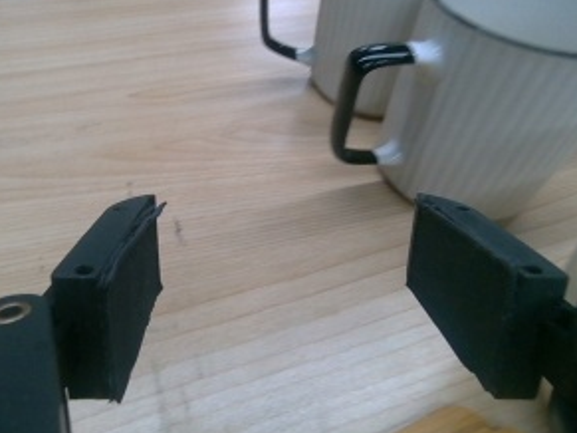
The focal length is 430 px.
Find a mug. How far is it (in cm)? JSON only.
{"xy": [530, 48], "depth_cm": 14.9}
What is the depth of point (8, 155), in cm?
23.9
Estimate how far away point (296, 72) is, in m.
0.309
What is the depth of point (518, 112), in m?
0.165
